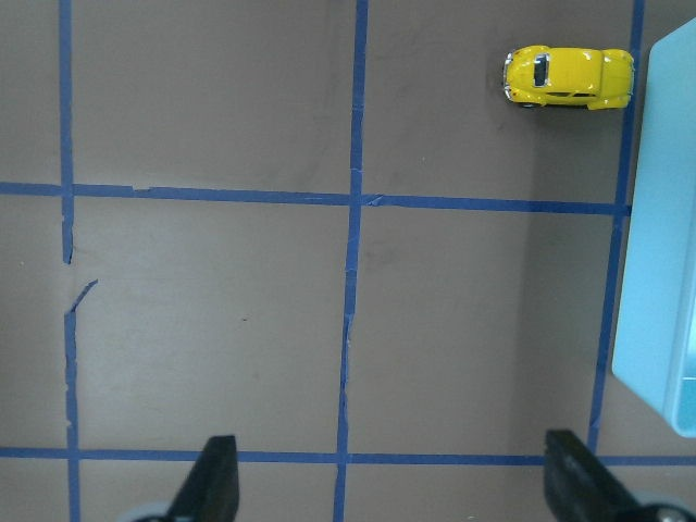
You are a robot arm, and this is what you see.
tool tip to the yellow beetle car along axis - 0.26 meters
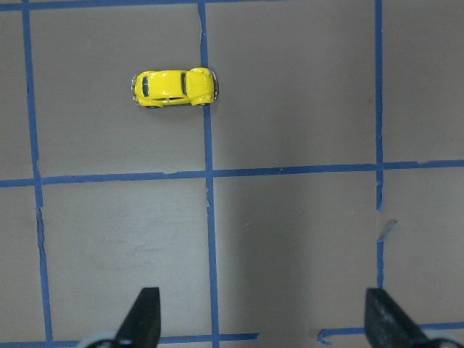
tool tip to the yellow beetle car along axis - 0.29 meters
